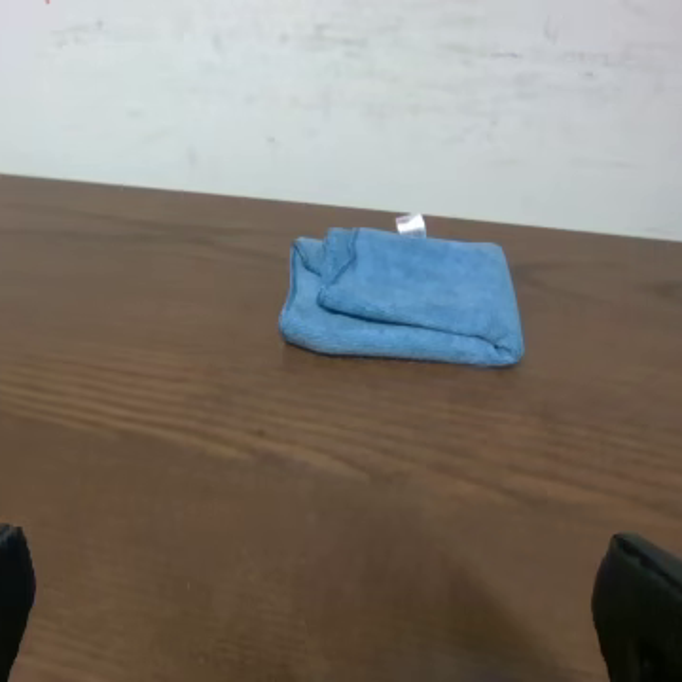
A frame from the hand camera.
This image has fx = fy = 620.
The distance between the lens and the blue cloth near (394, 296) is 417 millimeters.
